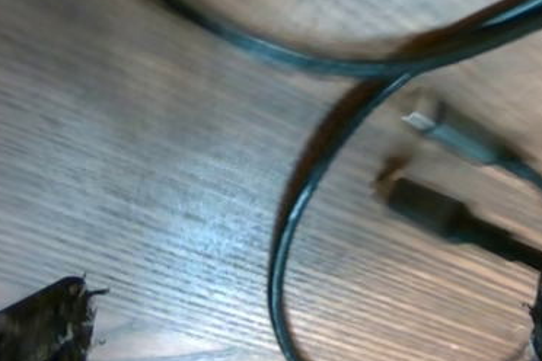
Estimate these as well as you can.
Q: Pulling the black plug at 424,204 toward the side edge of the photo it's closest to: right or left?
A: right
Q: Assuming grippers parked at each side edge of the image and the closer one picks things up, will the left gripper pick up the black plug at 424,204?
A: no
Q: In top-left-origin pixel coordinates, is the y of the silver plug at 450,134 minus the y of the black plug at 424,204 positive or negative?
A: negative
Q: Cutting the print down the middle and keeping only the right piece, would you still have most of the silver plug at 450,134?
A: yes
